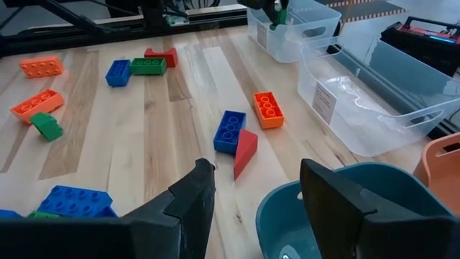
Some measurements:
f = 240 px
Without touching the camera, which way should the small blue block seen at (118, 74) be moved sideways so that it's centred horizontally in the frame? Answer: right
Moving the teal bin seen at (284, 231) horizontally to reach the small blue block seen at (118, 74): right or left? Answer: left
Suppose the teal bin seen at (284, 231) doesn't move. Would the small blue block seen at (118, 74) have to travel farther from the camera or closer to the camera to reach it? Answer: closer
